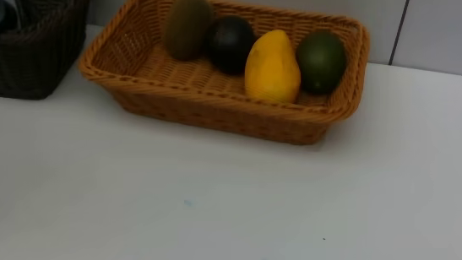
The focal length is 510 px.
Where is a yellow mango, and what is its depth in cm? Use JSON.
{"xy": [271, 70], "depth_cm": 55.6}
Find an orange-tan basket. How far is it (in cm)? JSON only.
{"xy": [127, 60], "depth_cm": 62.3}
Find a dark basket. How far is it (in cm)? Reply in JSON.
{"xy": [25, 62], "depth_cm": 56.4}
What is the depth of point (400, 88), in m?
0.652
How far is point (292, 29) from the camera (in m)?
0.652
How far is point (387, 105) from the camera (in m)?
0.628
